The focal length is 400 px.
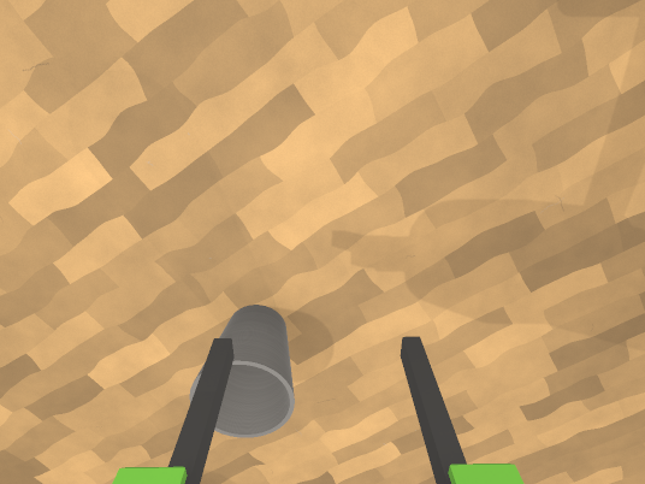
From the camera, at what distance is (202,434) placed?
0.112m

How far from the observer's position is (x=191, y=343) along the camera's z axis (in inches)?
12.65

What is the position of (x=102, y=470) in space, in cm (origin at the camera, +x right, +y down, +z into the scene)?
(-21.7, 22.5, 38.2)

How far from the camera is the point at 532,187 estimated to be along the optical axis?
27.3cm

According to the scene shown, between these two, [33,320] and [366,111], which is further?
[33,320]

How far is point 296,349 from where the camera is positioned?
12.83 inches

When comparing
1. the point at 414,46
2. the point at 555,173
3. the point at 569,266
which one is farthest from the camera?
the point at 569,266

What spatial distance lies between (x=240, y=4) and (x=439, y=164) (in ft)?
0.504

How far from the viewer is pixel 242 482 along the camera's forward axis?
15.50 inches

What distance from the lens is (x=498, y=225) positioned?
284 mm

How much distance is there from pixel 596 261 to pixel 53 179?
390 millimetres

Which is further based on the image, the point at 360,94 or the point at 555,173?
the point at 555,173

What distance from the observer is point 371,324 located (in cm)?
31.7

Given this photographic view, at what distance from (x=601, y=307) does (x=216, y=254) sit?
0.995 feet

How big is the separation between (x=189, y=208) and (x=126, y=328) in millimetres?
119

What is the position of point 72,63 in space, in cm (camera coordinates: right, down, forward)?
(-14.7, -10.5, 23.6)

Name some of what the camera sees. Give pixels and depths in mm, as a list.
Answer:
- cup (253,387): 292 mm

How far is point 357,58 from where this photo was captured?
23.8cm
